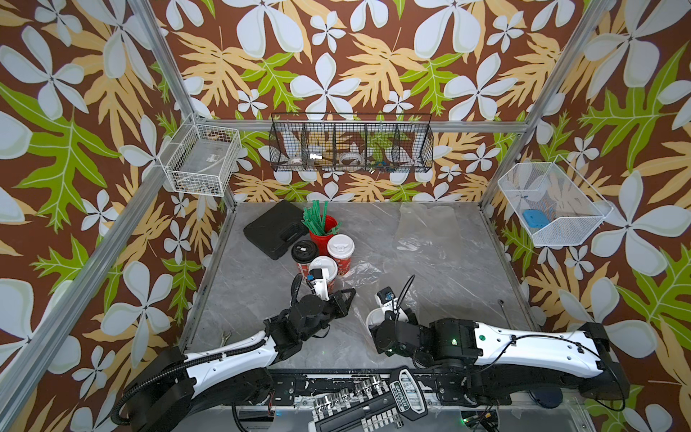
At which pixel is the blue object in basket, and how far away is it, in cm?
(535, 217), 82.2 cm
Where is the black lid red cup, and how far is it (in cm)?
(303, 251), 84.8 cm
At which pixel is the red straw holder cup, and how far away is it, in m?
(330, 222), 0.993 m
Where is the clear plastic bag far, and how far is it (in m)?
(423, 231), 1.086 m
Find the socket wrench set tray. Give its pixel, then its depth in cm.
(405, 392), 74.2 cm
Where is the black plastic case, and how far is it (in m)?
(272, 232), 1.060 m
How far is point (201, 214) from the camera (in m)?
1.020
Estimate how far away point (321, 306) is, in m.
0.607
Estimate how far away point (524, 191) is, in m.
0.992
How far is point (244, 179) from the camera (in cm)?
116.6
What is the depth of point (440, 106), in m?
0.911
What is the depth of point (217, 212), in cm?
115.0
